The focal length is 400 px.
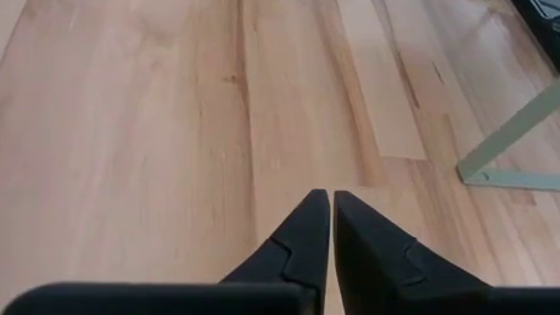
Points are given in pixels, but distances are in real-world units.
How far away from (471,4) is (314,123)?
0.339m

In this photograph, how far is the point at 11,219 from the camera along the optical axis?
179mm

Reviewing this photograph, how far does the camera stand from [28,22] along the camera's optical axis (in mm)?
237

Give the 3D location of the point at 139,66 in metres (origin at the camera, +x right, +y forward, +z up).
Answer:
(-0.087, 0.247, 0.057)

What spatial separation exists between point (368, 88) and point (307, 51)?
5.7 cm

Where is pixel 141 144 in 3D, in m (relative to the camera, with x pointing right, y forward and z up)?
(-0.075, 0.218, 0.008)

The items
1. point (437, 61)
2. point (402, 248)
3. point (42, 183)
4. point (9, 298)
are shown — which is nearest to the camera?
point (402, 248)

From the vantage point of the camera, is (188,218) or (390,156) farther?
(390,156)

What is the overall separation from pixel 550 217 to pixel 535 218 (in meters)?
0.020

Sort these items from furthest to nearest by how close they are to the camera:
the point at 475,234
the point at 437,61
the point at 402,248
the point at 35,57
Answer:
the point at 437,61 > the point at 475,234 > the point at 35,57 > the point at 402,248

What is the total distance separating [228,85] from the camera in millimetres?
262

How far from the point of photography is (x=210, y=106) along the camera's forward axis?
24.8 centimetres

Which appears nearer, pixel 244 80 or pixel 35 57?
pixel 35 57

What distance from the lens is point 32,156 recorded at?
0.643 feet

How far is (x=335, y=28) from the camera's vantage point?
0.339 metres

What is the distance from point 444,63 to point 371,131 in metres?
0.147

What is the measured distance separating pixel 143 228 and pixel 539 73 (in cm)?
45.3

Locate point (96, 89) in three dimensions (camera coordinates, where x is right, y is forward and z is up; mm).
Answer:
(-104, 228, 39)

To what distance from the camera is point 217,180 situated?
22.2 centimetres

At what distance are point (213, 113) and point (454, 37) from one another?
29.8 cm

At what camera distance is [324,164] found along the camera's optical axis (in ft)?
0.831

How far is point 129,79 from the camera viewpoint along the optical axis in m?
0.238

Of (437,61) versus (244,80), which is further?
(437,61)
